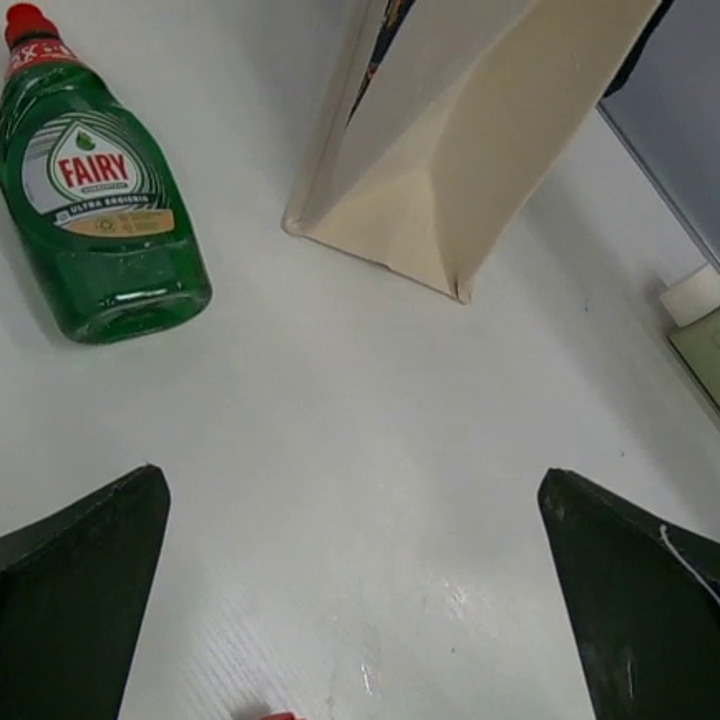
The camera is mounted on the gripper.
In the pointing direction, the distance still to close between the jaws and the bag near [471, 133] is 27.6 cm.
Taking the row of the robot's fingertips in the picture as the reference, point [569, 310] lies above it.
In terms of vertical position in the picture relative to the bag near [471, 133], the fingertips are further down.
